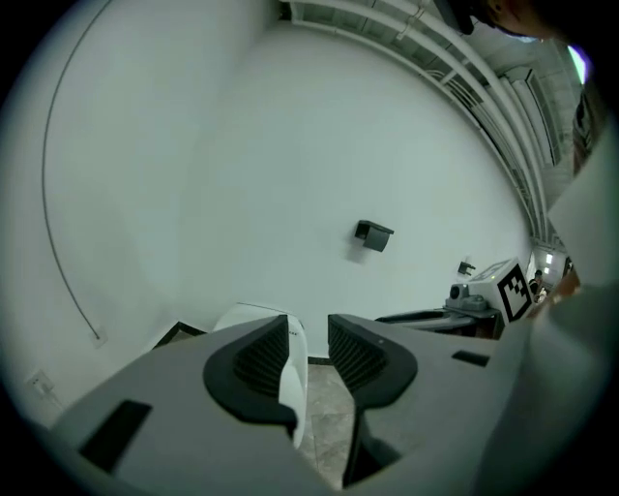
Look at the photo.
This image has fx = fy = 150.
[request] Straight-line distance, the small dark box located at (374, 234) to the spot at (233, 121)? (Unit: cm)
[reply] 101.0 centimeters
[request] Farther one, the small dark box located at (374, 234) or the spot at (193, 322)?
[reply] the spot at (193, 322)
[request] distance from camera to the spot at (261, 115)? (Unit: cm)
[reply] 63.7 centimeters
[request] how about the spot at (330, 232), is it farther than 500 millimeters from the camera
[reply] yes
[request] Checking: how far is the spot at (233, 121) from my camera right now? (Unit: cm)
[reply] 62.7 centimeters
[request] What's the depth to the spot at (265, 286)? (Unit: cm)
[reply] 81.6 centimeters
